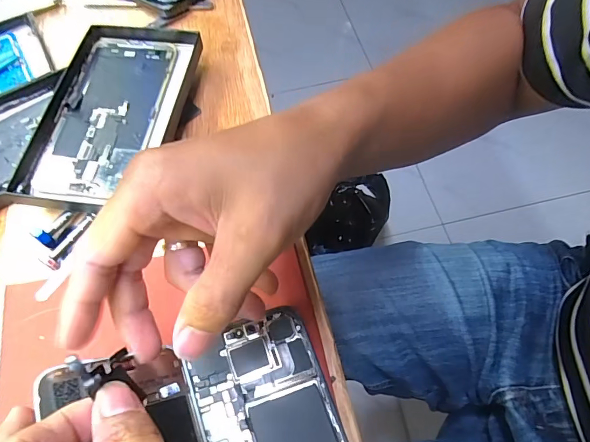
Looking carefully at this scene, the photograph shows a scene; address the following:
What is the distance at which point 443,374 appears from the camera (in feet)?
1.234

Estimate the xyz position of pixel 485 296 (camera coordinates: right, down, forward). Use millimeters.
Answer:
(183, 75, 379)

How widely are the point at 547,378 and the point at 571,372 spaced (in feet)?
0.113

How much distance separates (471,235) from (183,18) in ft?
3.065

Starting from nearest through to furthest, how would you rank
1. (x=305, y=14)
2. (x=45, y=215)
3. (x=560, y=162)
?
(x=45, y=215), (x=560, y=162), (x=305, y=14)

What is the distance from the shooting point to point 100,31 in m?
0.350

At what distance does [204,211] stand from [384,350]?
0.279 m

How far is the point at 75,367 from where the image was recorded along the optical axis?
0.186m

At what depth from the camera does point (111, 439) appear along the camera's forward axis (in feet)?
0.416

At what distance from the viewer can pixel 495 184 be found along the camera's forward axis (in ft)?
3.463

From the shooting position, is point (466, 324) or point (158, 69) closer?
point (158, 69)

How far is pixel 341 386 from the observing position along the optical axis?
0.229 meters

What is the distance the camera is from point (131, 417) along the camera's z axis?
0.446 ft

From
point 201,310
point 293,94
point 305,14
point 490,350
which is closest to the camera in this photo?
point 201,310

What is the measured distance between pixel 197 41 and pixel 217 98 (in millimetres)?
48

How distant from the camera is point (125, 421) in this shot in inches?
5.24

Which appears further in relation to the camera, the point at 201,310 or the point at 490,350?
the point at 490,350

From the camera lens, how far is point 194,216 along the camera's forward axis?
162mm

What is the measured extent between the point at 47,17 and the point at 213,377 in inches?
15.25

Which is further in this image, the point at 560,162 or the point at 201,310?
the point at 560,162

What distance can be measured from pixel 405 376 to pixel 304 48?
137.1 cm

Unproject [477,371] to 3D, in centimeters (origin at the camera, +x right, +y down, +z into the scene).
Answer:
(17.7, 14.8, 37.5)

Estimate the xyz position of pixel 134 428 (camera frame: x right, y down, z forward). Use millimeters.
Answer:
(-57, 74, 130)
